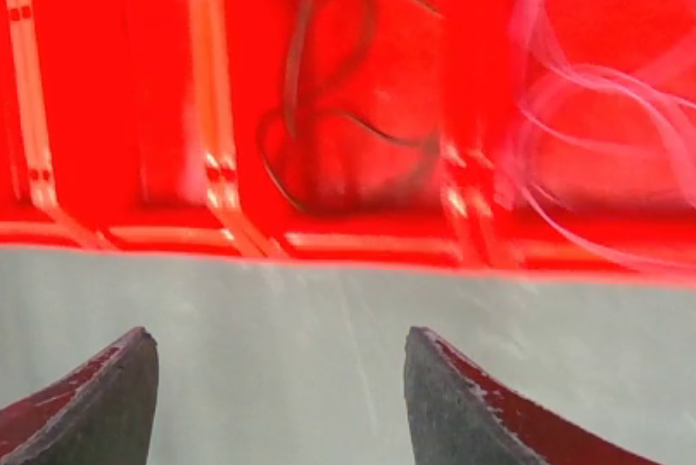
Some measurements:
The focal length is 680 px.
### Is the red tray at (99, 99) at a distance of less than 7 in from the tips of the gripper fingers? (yes/no)
no

